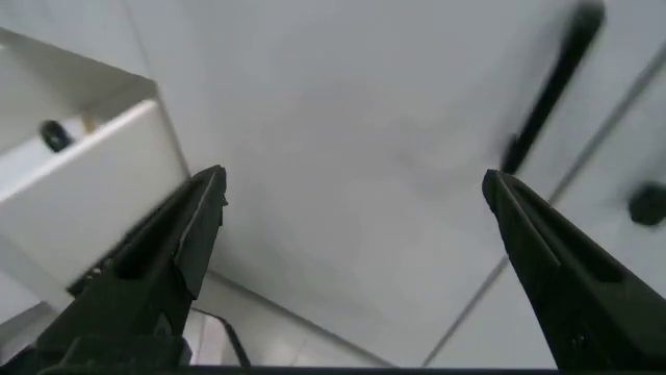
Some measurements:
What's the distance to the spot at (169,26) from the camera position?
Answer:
0.336 meters.
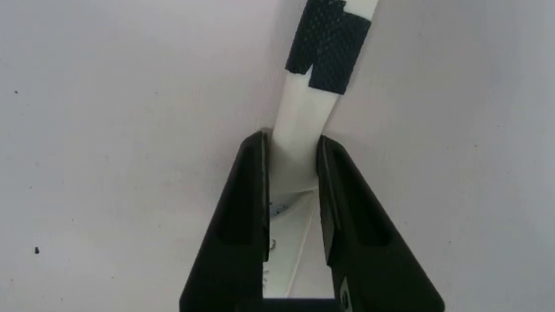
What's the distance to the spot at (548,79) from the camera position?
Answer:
0.123 meters.
